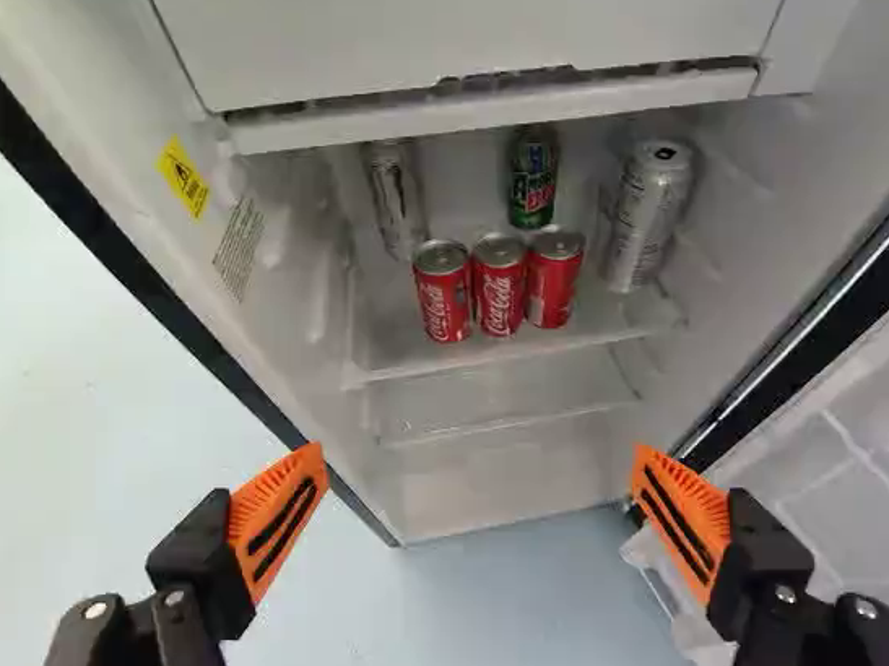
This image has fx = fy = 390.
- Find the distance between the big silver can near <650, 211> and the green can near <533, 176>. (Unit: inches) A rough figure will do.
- Looks like 7 inches.
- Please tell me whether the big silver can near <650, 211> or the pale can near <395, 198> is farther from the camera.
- Farther: the pale can
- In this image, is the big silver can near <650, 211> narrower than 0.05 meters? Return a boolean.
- false
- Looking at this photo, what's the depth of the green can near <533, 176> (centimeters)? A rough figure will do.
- The depth is 49 centimeters.
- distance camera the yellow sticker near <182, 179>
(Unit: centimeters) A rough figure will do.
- That's 20 centimeters.
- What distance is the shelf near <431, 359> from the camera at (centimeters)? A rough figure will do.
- About 43 centimeters.
